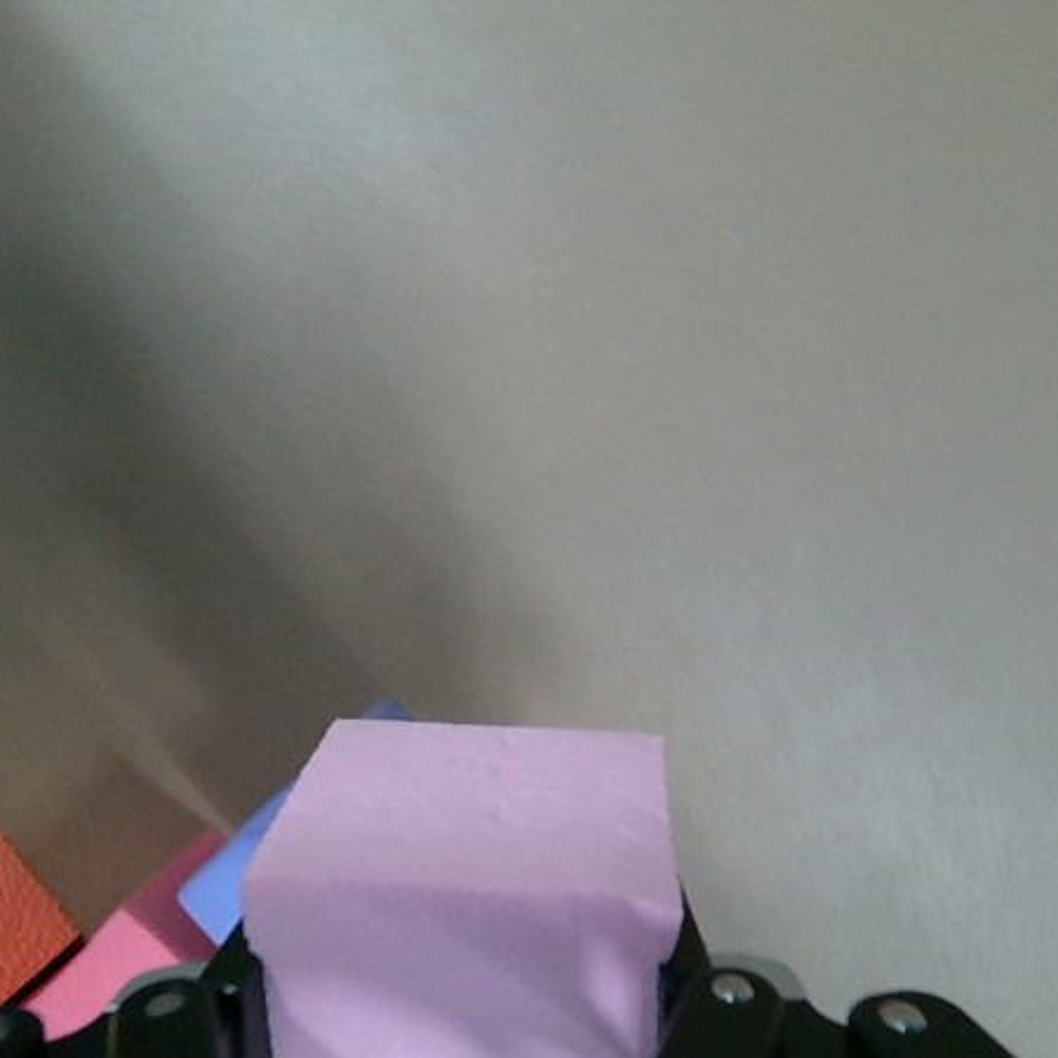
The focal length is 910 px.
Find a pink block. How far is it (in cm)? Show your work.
Location: (464, 892)
Edge pixels: (248, 925), (678, 925)
Size in pixels = 678 - 248 = 430 px
True size ~ 5.8 cm
Distance from the camera = focal length * true size / size in pixels = 910 * 5.8 / 430 = 12.3 cm
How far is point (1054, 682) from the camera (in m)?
0.267
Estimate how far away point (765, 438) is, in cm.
26.5
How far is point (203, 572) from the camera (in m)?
0.273
